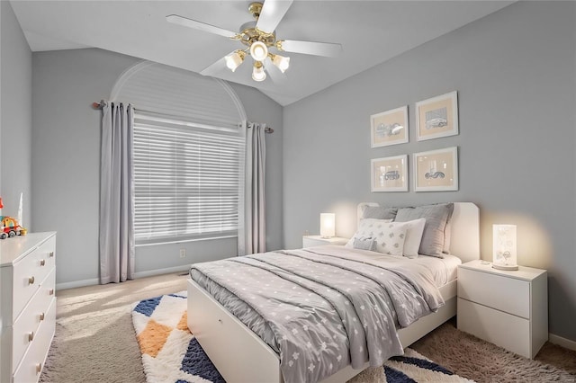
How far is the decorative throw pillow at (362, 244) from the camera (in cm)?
272.5
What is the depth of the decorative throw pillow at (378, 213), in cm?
310.6
